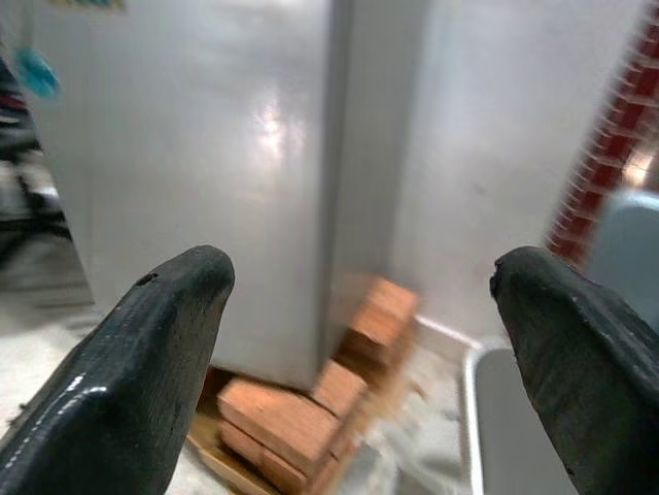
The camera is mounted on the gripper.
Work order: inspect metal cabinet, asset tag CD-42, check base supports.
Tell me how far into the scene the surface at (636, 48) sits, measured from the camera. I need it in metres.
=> 0.618 m.
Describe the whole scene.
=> Two dark gripper fingers reach in from the left and right sides of a blurry indoor view. Between them is a large silvery metal box or cabinet, with reddish-orange bricks around its base. A pale wall is behind it, with a strip of red tiles and some grey objects at the right.
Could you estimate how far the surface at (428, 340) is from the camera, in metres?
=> 1.004 m.
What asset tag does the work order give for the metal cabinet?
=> CD-42
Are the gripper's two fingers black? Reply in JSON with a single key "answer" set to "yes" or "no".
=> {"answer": "yes"}
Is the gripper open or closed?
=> Open
